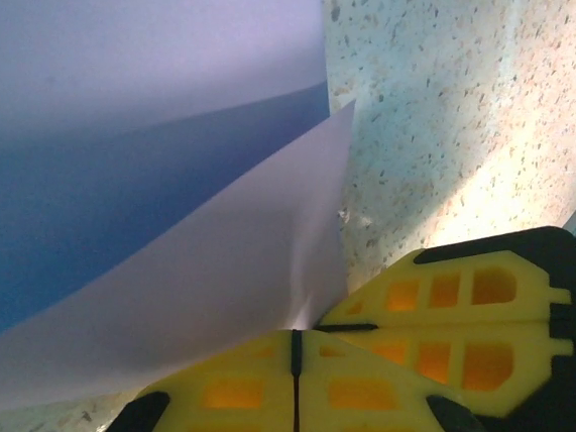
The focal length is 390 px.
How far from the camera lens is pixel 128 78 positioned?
6.3 cm

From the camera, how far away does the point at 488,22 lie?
0.418 ft

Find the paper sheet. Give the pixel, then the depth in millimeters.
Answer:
(170, 258), 68 millimeters

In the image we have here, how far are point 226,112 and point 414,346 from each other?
6.7cm

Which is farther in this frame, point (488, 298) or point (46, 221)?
point (488, 298)

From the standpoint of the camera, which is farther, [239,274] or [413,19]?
[413,19]

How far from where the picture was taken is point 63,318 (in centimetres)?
6.1

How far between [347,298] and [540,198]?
16.9 centimetres

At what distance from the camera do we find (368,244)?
0.123 metres

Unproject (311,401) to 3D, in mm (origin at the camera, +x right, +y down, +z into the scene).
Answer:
(4, 29, 61)

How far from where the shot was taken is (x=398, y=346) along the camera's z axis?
0.095 meters

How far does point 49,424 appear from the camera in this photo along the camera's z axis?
0.242 ft

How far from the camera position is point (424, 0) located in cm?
10.3

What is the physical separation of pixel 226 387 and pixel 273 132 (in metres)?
0.051

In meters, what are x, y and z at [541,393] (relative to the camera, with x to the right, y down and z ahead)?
(0.046, 0.032, 0.070)

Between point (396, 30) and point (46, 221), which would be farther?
point (396, 30)

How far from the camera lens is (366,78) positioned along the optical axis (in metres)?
0.098

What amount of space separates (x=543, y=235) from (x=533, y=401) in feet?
0.133
